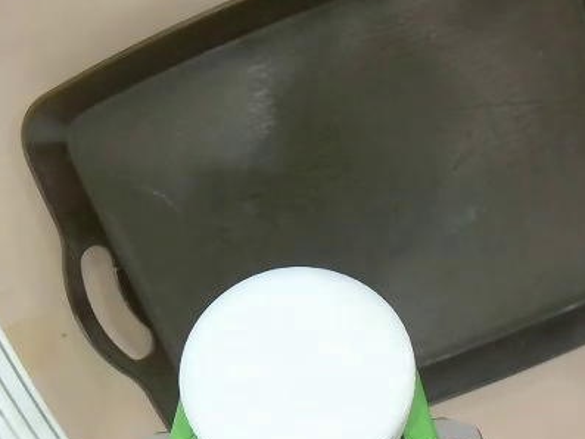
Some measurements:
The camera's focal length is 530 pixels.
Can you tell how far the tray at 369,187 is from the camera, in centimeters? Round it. 33 cm
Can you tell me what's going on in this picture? A round white object is in front of green gripper fingers, above a dark tray with a cut-out handle on a pale surface.
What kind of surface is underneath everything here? It's a plain, pale beige surface.
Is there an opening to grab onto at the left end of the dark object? Yes, there's a cut-out handle there.
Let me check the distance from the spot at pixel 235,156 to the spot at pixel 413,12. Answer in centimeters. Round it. 14 cm
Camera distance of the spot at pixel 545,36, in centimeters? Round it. 31 cm
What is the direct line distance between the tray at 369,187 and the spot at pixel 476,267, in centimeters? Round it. 9 cm
